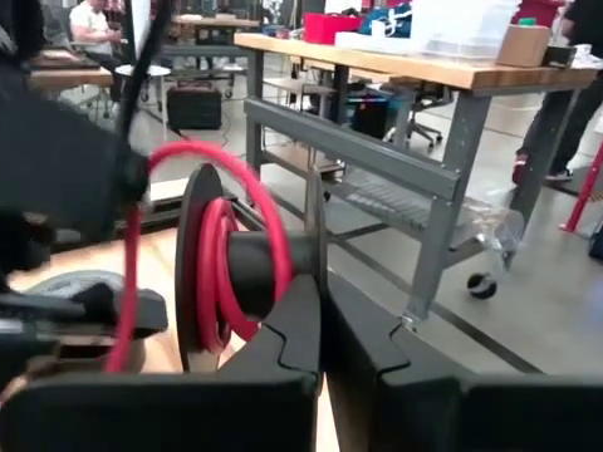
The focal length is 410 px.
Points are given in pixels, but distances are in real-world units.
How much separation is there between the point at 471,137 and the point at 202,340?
1195mm

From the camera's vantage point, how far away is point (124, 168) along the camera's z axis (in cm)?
11.9

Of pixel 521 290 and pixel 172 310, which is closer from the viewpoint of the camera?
pixel 172 310

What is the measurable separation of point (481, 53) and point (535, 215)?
1937 millimetres

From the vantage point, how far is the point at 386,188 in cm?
166.4

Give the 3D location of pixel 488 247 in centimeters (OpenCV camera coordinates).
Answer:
(65.5, 7.7, 146.3)

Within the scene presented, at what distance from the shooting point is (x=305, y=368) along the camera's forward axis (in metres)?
0.060

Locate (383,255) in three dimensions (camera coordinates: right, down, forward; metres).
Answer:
(0.420, 0.152, 2.121)

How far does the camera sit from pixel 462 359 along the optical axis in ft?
4.837

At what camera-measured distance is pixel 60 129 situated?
0.338 feet

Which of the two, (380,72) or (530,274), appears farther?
(530,274)

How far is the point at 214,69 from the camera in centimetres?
469.8

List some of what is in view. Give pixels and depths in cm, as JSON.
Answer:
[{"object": "dark spool", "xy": [253, 264], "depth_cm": 11.8}]

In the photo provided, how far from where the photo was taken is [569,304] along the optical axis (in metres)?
1.835

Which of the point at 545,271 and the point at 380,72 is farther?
the point at 545,271

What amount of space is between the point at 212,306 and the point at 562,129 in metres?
1.749

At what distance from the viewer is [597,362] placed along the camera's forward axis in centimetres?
152.8

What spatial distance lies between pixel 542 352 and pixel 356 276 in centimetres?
77.5
